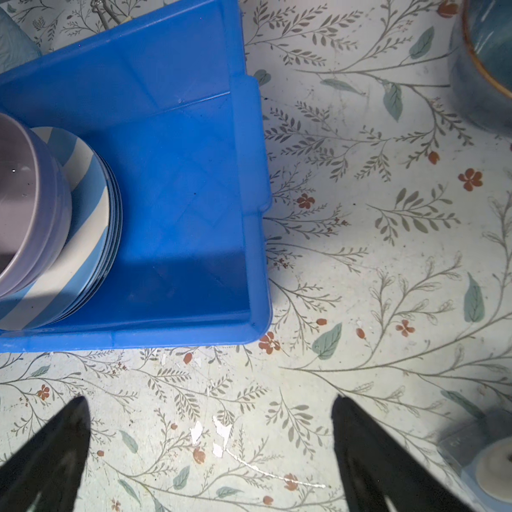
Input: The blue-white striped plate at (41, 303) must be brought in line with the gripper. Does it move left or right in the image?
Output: right
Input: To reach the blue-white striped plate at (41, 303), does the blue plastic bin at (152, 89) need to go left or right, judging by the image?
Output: left
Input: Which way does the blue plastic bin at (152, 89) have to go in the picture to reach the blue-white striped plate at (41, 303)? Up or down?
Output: down
